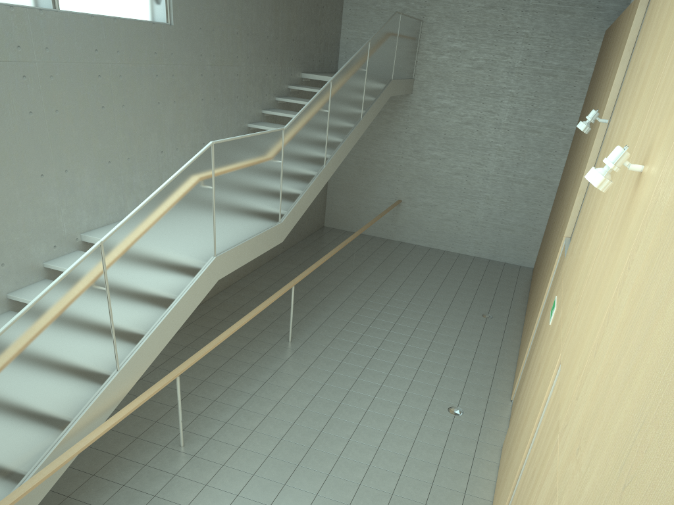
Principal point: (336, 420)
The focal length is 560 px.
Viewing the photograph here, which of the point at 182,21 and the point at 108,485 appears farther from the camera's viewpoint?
the point at 182,21

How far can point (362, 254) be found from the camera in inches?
445

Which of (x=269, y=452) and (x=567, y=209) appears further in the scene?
(x=567, y=209)

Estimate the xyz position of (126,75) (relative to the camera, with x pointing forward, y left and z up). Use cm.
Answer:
(579, 218, 356)

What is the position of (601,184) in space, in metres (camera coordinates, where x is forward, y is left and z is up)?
(2.45, -1.16, 1.03)

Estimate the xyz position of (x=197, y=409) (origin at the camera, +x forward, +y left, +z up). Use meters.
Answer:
(6.13, 1.53, 0.11)

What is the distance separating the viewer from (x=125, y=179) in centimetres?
619

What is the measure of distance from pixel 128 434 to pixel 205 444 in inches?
30.8

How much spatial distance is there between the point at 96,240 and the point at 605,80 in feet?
19.1

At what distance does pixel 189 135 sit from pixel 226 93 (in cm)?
105

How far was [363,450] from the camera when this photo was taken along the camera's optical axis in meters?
5.82

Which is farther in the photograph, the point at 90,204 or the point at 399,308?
the point at 399,308

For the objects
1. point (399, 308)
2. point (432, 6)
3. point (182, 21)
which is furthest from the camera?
point (432, 6)

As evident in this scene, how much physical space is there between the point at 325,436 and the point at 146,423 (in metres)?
1.87

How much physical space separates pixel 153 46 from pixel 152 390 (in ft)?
13.2

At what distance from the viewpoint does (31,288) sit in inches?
207

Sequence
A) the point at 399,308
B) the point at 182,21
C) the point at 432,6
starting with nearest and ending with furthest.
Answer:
1. the point at 182,21
2. the point at 399,308
3. the point at 432,6

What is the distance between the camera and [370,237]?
12.4m

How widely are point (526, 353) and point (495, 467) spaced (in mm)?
1627

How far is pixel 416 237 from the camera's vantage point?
12185mm

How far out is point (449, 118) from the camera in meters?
10.8

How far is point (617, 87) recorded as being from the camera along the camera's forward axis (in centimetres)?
509

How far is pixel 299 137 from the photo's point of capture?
21.5 feet
